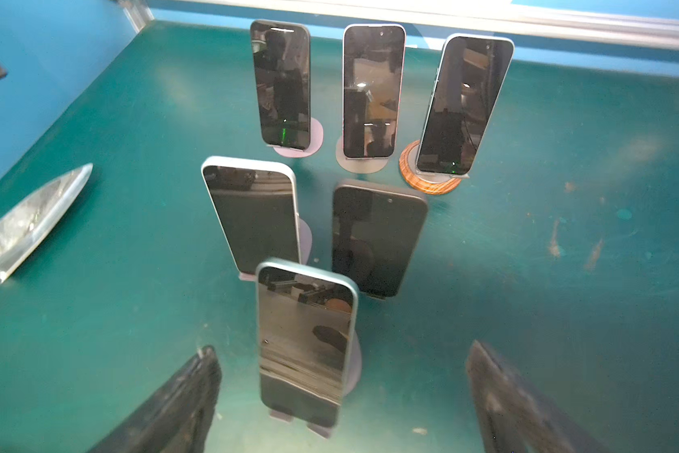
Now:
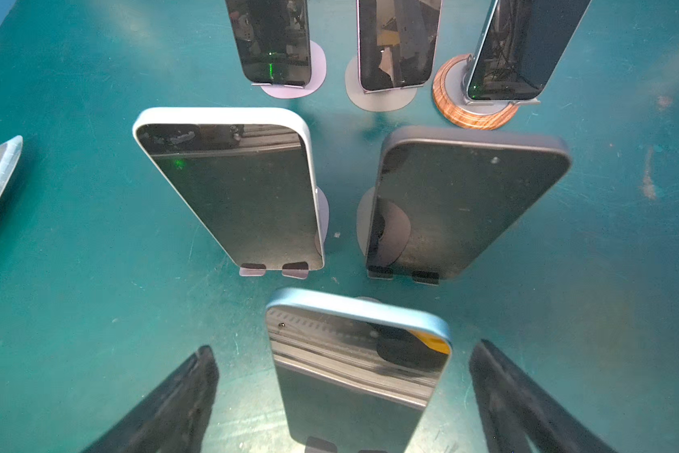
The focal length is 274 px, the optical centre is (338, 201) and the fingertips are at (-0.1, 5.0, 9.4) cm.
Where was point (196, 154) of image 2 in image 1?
[216, 192]
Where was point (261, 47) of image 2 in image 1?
[279, 115]
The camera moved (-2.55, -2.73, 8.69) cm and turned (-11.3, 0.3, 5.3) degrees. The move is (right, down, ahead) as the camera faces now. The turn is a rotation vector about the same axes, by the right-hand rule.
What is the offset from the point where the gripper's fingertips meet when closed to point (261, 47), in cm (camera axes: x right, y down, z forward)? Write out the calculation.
In image 1: (279, 115)
Lens distortion: small, but non-square pixels can throw off triangulation
Estimated depth ≈ 25.8 cm
Right of the camera ≈ -7.3 cm
Down from the camera ≈ -13.5 cm
From the fingertips = (right, down, depth) − fingertips = (-7.3, -13.5, 25.8) − (-0.1, 5.0, 9.4) = (-7.2, -18.5, 16.4) cm
Between the fingers? no
